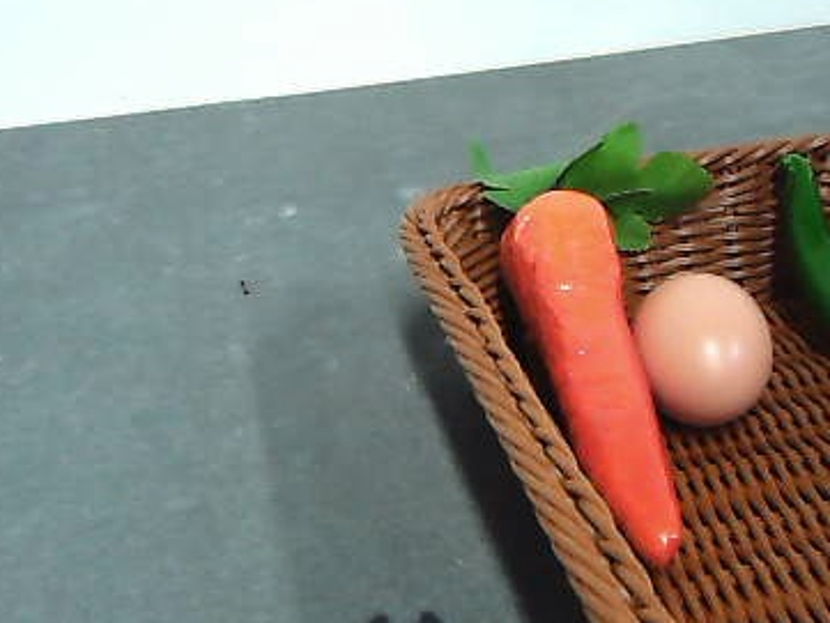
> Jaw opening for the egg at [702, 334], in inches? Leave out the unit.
1.7
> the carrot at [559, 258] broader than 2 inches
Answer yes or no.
no
